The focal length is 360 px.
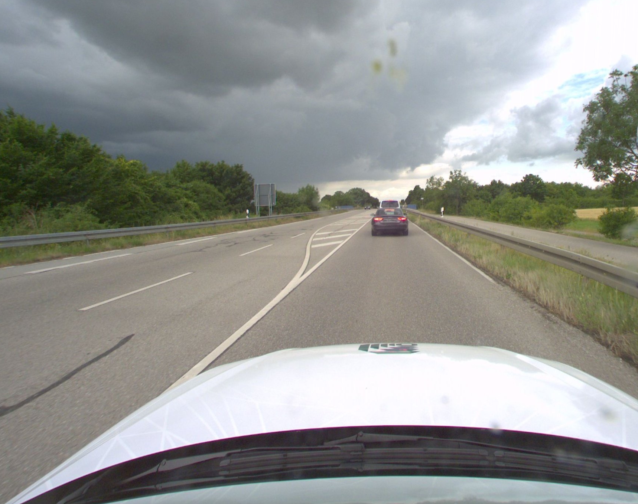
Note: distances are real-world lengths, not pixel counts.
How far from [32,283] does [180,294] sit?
3989 mm

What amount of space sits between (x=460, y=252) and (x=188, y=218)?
92.6ft

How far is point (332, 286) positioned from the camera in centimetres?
700

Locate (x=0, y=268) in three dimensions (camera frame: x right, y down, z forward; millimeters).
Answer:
(-8226, 315, 11381)

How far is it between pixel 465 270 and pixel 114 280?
300 inches

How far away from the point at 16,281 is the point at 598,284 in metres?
11.2

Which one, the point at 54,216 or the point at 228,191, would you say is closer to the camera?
the point at 54,216

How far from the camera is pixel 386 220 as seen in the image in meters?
16.8

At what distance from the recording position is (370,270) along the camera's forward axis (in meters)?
8.31

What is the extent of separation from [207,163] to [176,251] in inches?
1566

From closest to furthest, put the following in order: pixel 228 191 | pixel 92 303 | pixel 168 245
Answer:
pixel 92 303 < pixel 168 245 < pixel 228 191

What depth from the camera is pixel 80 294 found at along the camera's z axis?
7.43m

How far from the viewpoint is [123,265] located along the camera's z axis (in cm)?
1095

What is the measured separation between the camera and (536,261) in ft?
22.8

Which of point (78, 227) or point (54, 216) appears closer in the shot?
point (78, 227)

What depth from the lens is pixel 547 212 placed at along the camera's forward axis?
64.2 feet

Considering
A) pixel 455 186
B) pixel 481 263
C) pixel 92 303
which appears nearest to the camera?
pixel 92 303

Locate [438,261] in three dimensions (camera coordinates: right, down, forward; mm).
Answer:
(3201, 255, 9206)

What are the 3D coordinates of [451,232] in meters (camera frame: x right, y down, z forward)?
(5.79, -0.82, 14.90)

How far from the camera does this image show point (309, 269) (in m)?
8.81

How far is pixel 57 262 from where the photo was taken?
12.1 metres

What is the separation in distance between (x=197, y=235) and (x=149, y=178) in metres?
17.9
